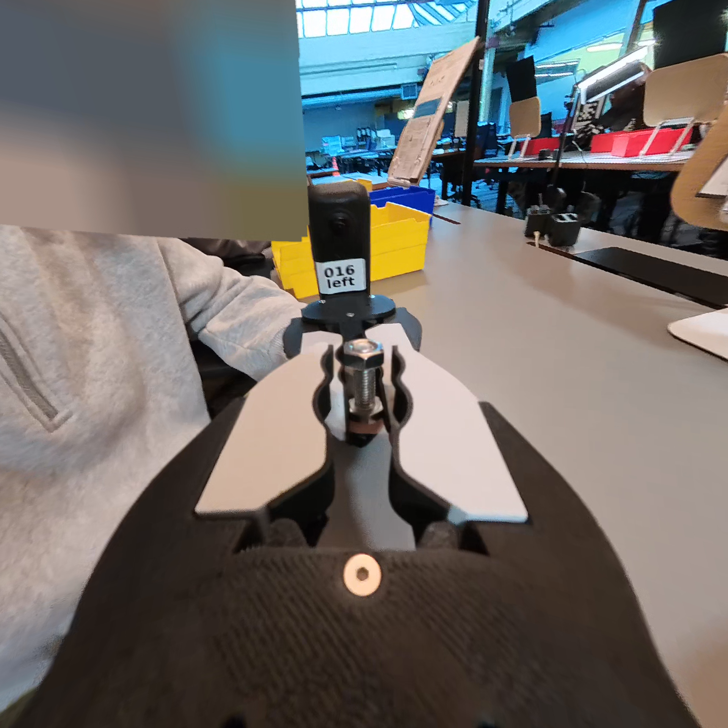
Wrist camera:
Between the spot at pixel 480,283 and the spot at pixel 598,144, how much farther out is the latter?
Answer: 152.9 centimetres
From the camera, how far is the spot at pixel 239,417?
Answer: 8.7 centimetres
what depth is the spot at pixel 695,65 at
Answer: 127.6 centimetres
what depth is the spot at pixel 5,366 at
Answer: 18.3 centimetres
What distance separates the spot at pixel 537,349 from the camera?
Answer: 37.0 centimetres
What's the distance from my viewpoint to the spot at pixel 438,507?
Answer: 6.6 centimetres
